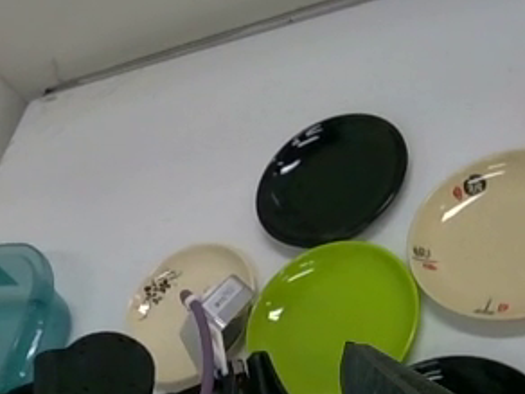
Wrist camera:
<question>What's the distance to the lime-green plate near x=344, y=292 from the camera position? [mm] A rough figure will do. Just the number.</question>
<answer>597</answer>
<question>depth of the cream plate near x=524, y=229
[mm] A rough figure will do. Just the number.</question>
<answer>535</answer>
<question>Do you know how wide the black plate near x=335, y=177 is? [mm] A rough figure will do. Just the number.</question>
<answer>149</answer>
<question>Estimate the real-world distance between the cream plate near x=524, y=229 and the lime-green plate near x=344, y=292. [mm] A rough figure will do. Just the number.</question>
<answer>145</answer>
